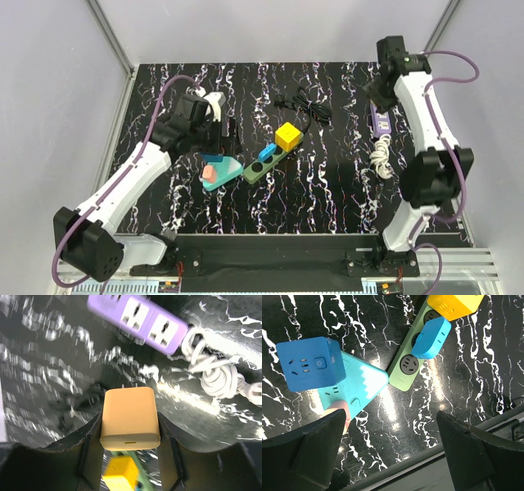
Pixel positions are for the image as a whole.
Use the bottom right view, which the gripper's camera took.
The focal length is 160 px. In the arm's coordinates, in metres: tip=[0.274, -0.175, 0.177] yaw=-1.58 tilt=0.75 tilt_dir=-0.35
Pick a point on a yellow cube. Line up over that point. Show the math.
Yellow cube: pixel (454, 305)
Where the gripper would land: (370, 394)
Offset right in the picture ≈ 0.124 m
Offset up in the picture ≈ 0.140 m
Picture right, in the arm's axes = (cos(yaw), sin(yaw)) = (cos(-1.58), sin(-1.58)) = (-0.009, -1.000)
Picture up, in the arm's axes = (-sin(yaw), cos(yaw)) = (1.000, -0.009)
Move = offset right × picture right + offset up × picture up = 0.124 × (-0.009, -1.000) + 0.140 × (1.000, -0.009) = (0.139, -0.125) m
Goal = tip + move = (0.274, -0.175) + (0.139, -0.125) = (0.413, -0.300) m
Distance to move = √(0.139² + (-0.125)²) = 0.187 m
Lined up before the move (within 0.02 m)? 0.187 ≥ 0.02, so no
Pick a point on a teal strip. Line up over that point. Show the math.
Teal strip: pixel (364, 385)
Where the gripper would land: (370, 394)
Offset right in the picture ≈ -0.009 m
Offset up in the picture ≈ 0.015 m
Picture right, in the arm's axes = (cos(yaw), sin(yaw)) = (cos(-1.58), sin(-1.58)) = (-0.009, -1.000)
Picture up, in the arm's axes = (-sin(yaw), cos(yaw)) = (1.000, -0.009)
Move = offset right × picture right + offset up × picture up = -0.009 × (-0.009, -1.000) + 0.015 × (1.000, -0.009) = (0.015, 0.009) m
Goal = tip + move = (0.274, -0.175) + (0.015, 0.009) = (0.289, -0.166) m
Distance to move = √(0.015² + 0.009²) = 0.017 m
Lined up before the move (within 0.02 m)? 0.017 < 0.02, so yes
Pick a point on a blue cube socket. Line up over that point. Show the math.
Blue cube socket: pixel (309, 362)
Where the gripper would land: (370, 394)
Offset right in the picture ≈ -0.079 m
Offset up in the picture ≈ 0.048 m
Picture right, in the arm's axes = (cos(yaw), sin(yaw)) = (cos(-1.58), sin(-1.58)) = (-0.009, -1.000)
Picture up, in the arm's axes = (-sin(yaw), cos(yaw)) = (1.000, -0.009)
Move = offset right × picture right + offset up × picture up = -0.079 × (-0.009, -1.000) + 0.048 × (1.000, -0.009) = (0.049, 0.079) m
Goal = tip + move = (0.274, -0.175) + (0.049, 0.079) = (0.323, -0.096) m
Distance to move = √(0.049² + 0.079²) = 0.093 m
Lined up before the move (within 0.02 m)? 0.093 ≥ 0.02, so no
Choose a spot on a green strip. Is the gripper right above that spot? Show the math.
Green strip: pixel (402, 374)
Where the gripper would land: (370, 394)
Offset right in the picture ≈ 0.061 m
Offset up in the picture ≈ 0.033 m
Picture right, in the arm's axes = (cos(yaw), sin(yaw)) = (cos(-1.58), sin(-1.58)) = (-0.009, -1.000)
Picture up, in the arm's axes = (-sin(yaw), cos(yaw)) = (1.000, -0.009)
Move = offset right × picture right + offset up × picture up = 0.061 × (-0.009, -1.000) + 0.033 × (1.000, -0.009) = (0.032, -0.061) m
Goal = tip + move = (0.274, -0.175) + (0.032, -0.061) = (0.306, -0.236) m
Distance to move = √(0.032² + (-0.061)²) = 0.069 m
Lined up (within 0.02 m)? 0.069 ≥ 0.02, so no
